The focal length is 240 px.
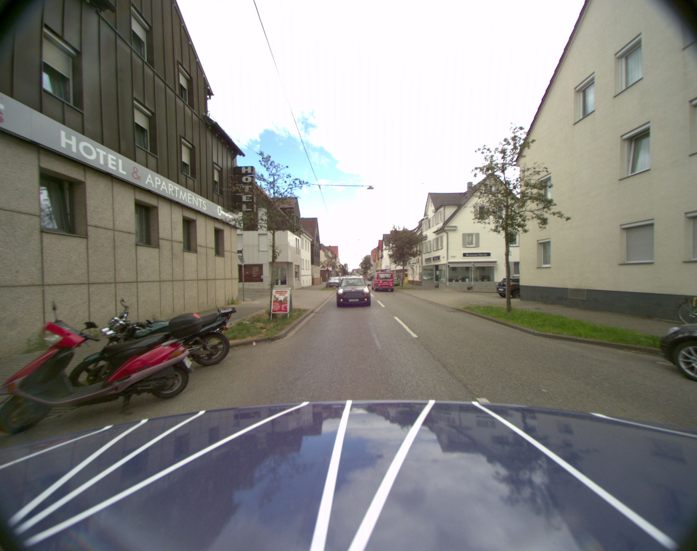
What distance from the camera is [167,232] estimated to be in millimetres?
8486

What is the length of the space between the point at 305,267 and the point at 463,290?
20263 mm

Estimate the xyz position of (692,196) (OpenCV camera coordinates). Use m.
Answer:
(9.23, -2.19, 6.60)

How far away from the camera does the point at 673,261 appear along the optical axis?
699 cm

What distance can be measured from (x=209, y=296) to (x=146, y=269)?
11.3 feet

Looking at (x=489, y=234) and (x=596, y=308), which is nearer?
(x=596, y=308)

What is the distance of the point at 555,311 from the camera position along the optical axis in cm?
920

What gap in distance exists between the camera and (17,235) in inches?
185

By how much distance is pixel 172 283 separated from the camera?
867 cm

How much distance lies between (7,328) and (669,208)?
16047mm

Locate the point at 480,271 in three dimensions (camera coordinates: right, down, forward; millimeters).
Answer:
(13140, -660, 24624)

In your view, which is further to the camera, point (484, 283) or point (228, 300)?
point (484, 283)

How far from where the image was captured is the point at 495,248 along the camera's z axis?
80.3 ft

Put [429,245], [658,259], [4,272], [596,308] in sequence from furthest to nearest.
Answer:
[429,245], [596,308], [658,259], [4,272]

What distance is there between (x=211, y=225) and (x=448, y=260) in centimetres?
2083

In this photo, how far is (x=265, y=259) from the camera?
81.6 ft

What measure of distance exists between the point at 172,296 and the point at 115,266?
89.2 inches

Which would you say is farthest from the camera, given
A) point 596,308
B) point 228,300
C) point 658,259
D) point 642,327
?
point 228,300

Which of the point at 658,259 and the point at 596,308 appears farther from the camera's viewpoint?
the point at 596,308

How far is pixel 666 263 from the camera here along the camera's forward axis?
717 cm

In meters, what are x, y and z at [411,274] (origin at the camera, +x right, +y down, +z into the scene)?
(9.84, -0.60, 39.16)

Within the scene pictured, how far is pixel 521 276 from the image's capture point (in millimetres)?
13367

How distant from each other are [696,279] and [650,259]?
1355 millimetres
